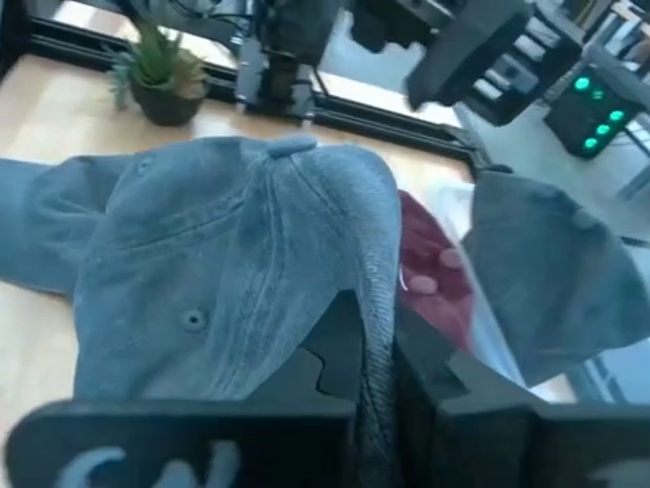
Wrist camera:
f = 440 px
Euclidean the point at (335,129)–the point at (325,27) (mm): 168
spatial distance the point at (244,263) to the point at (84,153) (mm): 468
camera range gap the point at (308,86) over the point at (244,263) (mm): 572
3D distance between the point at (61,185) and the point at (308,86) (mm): 423
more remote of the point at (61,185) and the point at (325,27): point at (325,27)
